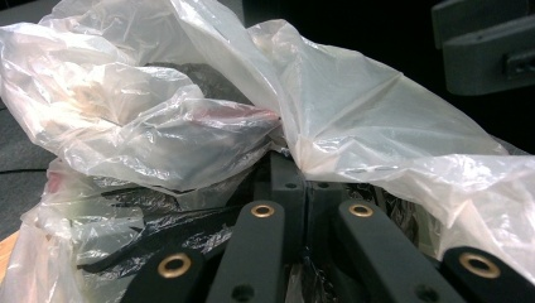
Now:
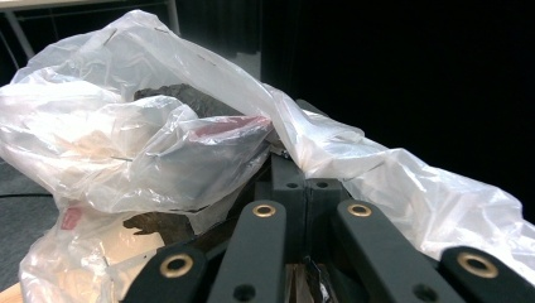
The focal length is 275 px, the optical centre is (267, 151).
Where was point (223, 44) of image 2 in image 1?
out of view
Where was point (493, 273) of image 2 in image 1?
on the gripper
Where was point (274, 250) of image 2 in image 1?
on the gripper
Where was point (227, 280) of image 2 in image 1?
on the gripper
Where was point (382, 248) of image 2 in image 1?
on the gripper
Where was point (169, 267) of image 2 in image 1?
on the gripper
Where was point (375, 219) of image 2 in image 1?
on the gripper
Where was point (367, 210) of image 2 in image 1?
on the gripper
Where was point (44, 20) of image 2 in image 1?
out of view
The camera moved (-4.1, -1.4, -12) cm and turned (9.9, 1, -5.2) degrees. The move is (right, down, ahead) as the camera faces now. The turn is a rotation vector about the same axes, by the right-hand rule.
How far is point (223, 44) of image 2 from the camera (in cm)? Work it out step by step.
Same point in image 1: out of view, so can't triangulate
Estimated depth ~ 228.1 cm
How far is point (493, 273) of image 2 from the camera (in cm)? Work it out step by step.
Same point in image 1: it moves with the camera, so can't triangulate
Estimated depth ~ 5.4 cm
